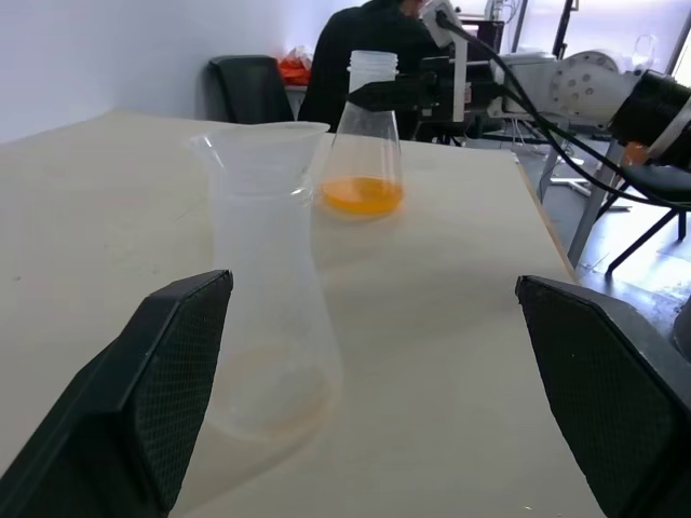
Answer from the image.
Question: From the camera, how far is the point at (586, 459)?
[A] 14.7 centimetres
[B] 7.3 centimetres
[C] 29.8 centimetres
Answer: B

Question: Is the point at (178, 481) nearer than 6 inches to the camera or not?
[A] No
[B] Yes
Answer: B

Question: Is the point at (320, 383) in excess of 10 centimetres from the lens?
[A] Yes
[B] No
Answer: A

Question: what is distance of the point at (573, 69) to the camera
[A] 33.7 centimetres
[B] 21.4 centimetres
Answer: A

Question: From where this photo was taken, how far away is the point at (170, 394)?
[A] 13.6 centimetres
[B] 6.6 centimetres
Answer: B

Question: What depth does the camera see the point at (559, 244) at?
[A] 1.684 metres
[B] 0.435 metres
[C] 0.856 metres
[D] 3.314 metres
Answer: B

